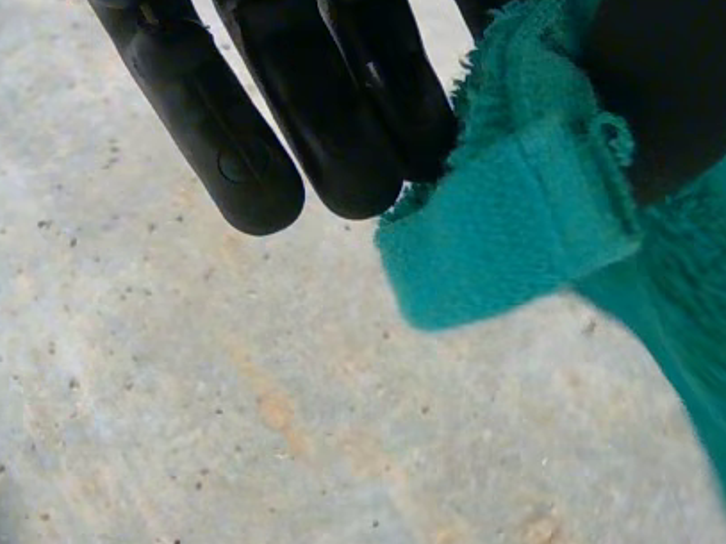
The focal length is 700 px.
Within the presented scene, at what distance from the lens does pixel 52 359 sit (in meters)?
0.591

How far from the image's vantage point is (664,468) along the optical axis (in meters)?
0.454

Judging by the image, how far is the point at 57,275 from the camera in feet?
2.020

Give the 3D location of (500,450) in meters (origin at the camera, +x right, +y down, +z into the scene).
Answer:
(0.095, 0.123, 0.484)

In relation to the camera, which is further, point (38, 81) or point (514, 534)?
point (38, 81)

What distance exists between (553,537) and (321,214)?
0.970 feet

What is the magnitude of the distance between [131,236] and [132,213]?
0.069 ft

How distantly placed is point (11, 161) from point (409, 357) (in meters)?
0.416

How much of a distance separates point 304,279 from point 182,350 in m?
0.109

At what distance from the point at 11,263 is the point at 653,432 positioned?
535 millimetres

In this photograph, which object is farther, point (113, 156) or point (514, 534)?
point (113, 156)

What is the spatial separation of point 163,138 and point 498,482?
407mm

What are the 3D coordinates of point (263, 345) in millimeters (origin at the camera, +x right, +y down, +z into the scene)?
(-75, 55, 553)

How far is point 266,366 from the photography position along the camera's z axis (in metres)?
0.547

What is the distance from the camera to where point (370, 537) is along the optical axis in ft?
1.602

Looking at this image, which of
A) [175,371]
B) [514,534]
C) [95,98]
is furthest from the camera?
[95,98]

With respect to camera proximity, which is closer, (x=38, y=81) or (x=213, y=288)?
(x=213, y=288)

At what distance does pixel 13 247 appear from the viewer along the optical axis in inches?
25.01

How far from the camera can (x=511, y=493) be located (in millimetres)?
474

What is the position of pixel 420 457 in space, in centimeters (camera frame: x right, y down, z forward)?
(4.1, 12.9, 49.7)

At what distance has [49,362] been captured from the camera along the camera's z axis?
1.939 feet

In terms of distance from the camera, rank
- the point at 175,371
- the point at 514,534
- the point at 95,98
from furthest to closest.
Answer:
the point at 95,98
the point at 175,371
the point at 514,534

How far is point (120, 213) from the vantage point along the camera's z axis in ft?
2.039
